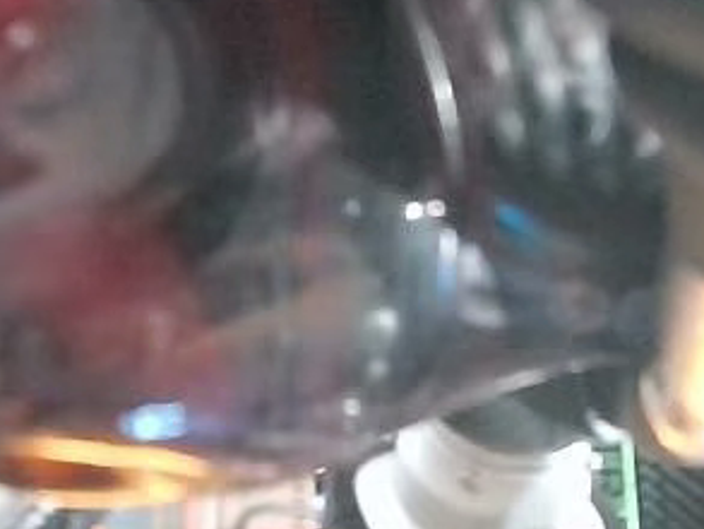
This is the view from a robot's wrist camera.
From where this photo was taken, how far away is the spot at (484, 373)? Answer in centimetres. About 8.9 cm.
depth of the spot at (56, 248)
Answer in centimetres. About 7.4 cm.
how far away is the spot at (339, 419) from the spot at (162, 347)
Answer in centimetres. About 2.1 cm.
